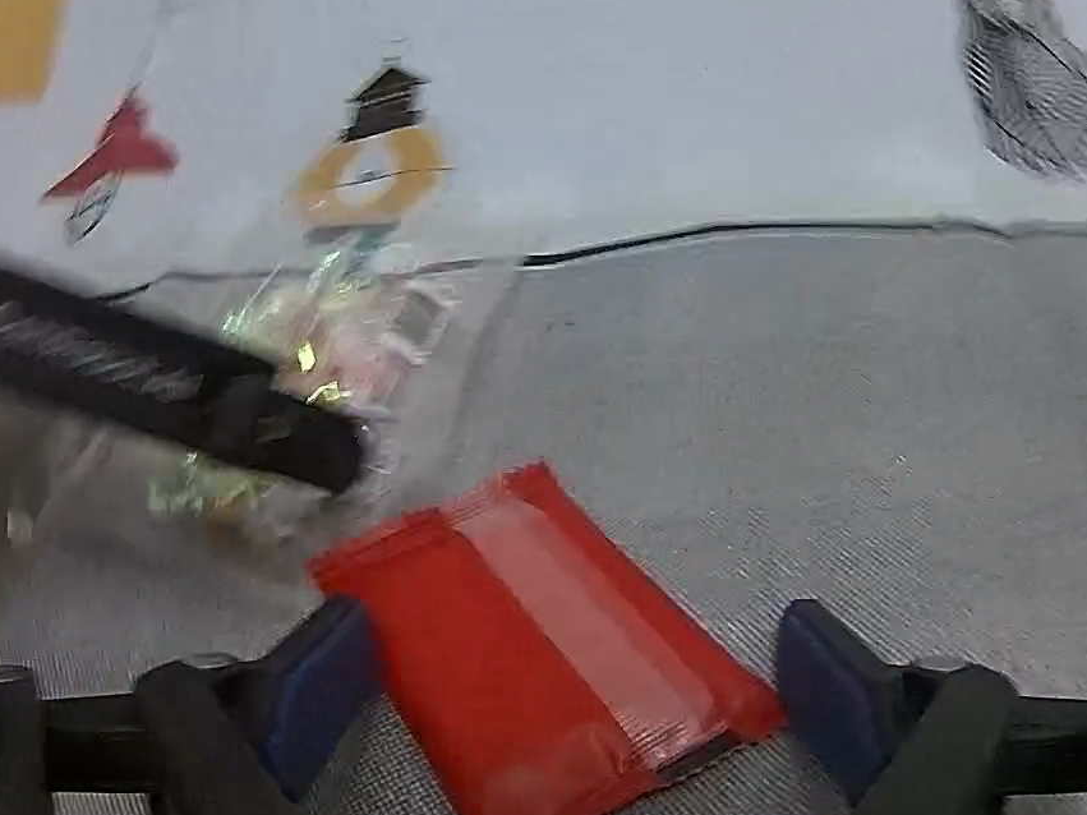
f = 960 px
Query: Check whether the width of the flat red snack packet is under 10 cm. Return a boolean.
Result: true
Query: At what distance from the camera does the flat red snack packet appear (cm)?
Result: 16.0
